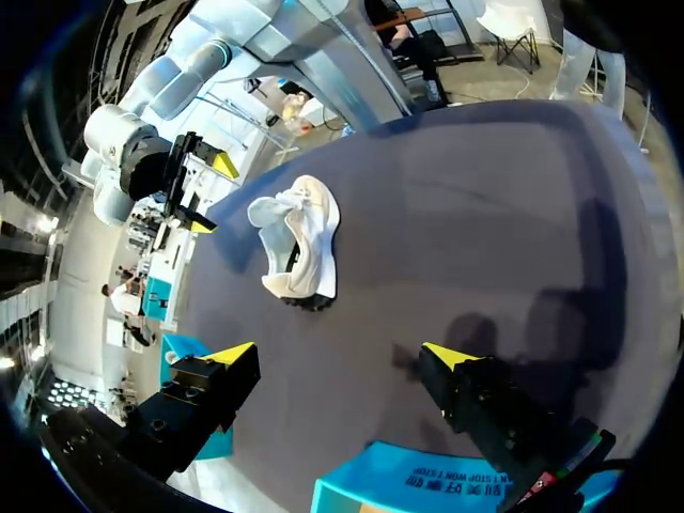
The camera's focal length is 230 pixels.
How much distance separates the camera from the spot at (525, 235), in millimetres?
239 mm
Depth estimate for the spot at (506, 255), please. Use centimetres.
25.1 cm
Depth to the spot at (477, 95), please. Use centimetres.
113.5 cm
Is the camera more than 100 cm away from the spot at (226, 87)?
Yes
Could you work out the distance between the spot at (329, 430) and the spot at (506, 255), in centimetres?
39.2 cm
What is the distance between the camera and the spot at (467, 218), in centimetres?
30.0 cm
